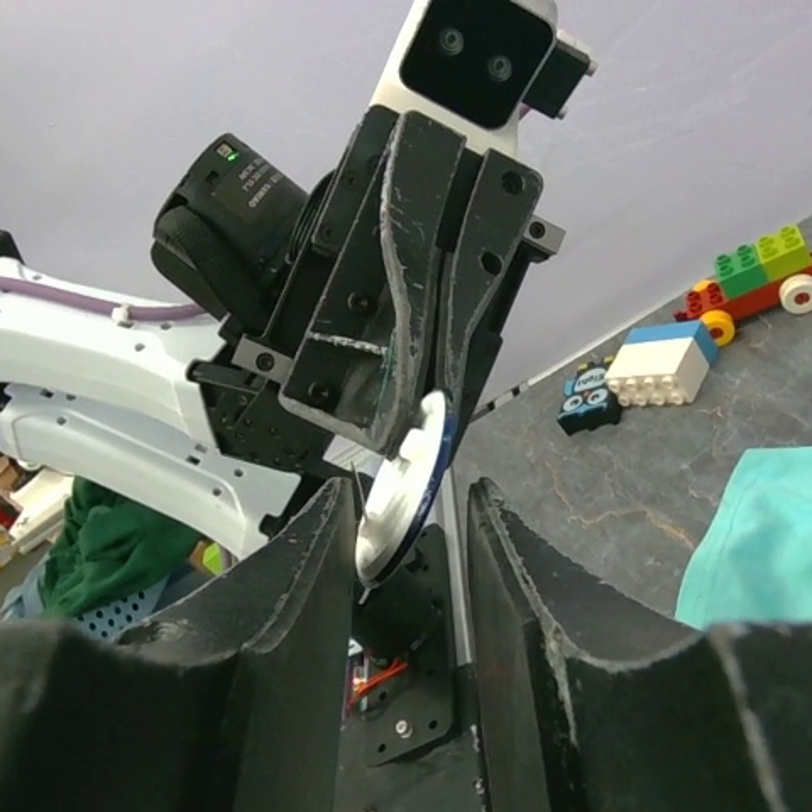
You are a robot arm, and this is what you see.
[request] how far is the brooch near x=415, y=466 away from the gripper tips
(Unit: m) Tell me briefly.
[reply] About 0.008 m from the brooch near x=415, y=466.
